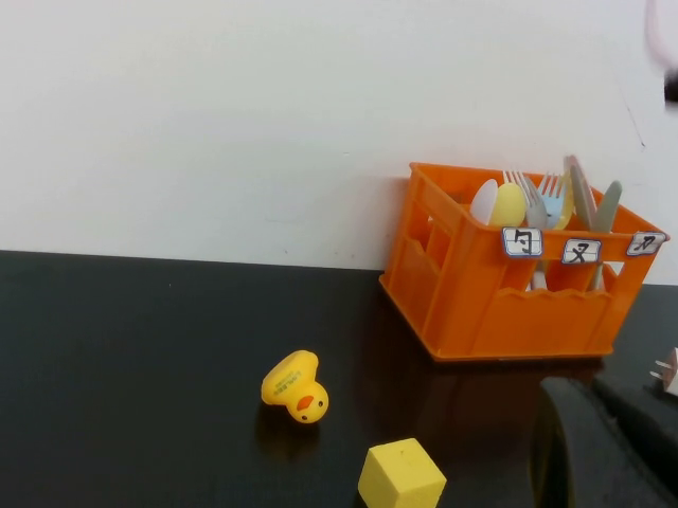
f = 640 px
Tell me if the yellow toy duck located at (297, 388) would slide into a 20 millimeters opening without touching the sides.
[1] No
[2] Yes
1
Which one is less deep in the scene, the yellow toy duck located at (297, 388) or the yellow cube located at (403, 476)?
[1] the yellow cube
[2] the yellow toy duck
1
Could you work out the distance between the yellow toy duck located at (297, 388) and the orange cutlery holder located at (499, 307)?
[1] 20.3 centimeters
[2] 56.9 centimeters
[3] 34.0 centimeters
1
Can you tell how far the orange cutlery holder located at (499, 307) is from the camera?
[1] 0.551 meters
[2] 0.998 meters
1
